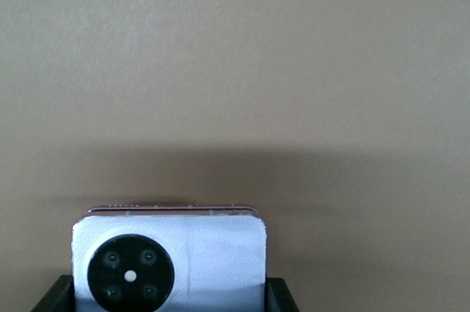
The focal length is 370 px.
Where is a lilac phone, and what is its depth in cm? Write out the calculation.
Position in the image: (170, 289)
Edges: (75, 290), (263, 290)
Apparent size = 263 - 75 = 188 px
Real size ≈ 7.1 cm
Distance from the camera = focal length × real size / apparent size = 370 × 7.1 / 188 = 14.0 cm
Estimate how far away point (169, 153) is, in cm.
18.0
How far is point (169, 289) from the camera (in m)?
0.136
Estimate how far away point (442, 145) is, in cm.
18.2
